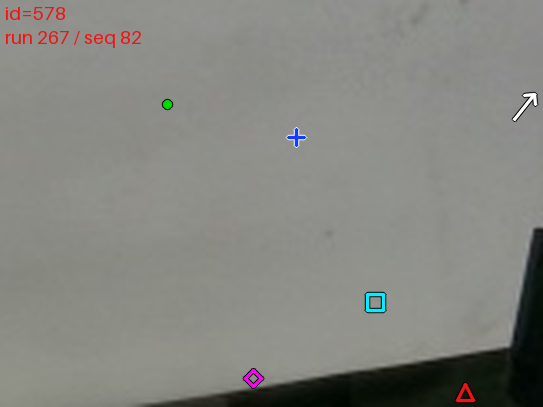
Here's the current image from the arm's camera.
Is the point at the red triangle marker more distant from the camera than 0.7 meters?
Nope

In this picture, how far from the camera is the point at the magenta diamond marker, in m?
0.251

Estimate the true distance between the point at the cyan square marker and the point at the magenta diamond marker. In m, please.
0.048

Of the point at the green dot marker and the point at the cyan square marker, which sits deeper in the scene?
point at the cyan square marker

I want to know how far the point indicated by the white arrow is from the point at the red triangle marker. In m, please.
0.230

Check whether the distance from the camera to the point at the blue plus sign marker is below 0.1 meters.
Nope

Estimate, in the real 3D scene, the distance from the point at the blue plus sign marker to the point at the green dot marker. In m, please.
0.041

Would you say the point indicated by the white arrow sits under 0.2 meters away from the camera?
Nope

